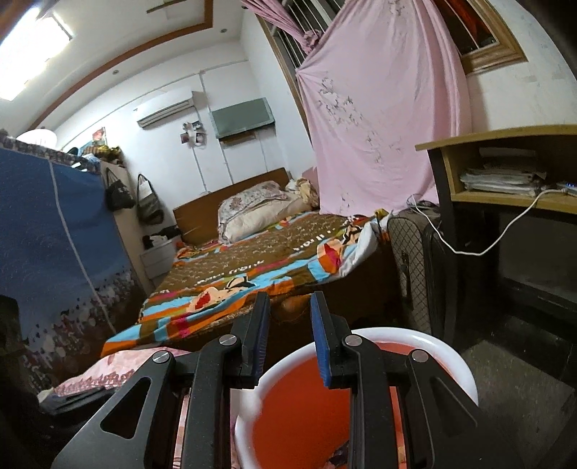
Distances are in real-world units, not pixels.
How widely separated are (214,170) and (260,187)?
2.409ft

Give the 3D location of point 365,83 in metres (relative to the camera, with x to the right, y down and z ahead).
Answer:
(0.422, -0.836, 0.909)

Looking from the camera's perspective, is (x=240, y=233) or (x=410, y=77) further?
(x=240, y=233)

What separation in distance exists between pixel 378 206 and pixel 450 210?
31.65 inches

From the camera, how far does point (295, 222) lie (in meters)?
1.820

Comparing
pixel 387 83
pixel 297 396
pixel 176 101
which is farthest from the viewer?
pixel 176 101

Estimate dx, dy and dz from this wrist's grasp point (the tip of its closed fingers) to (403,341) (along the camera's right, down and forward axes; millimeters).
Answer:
(164, 104, 127)

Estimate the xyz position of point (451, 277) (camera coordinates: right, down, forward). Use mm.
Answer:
(471, 104, 497)

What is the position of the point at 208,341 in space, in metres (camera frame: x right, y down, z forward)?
(-0.243, 0.316, 0.619)

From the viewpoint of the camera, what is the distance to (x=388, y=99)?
32.39 inches

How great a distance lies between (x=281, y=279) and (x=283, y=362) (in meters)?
0.436

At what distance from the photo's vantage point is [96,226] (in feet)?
4.090

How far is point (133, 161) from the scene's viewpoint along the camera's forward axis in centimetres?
218.9

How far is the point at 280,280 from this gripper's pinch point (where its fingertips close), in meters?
0.587

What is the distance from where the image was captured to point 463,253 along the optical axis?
1.343ft

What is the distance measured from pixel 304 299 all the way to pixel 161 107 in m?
2.756

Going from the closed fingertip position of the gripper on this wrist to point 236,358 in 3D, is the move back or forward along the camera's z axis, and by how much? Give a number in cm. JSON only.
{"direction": "back", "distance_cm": 5.6}

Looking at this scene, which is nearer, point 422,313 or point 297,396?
point 297,396

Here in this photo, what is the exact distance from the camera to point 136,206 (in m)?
2.208

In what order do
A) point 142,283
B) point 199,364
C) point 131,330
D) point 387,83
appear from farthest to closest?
point 142,283
point 387,83
point 131,330
point 199,364

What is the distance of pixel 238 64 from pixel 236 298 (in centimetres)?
311.3

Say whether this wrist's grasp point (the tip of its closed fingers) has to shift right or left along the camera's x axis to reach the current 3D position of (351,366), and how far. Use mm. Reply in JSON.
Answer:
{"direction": "right", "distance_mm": 22}

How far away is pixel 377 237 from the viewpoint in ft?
2.418

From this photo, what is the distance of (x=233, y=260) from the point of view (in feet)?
4.427

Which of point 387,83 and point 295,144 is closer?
point 387,83

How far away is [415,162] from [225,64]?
2877mm

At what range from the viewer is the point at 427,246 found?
56.2cm
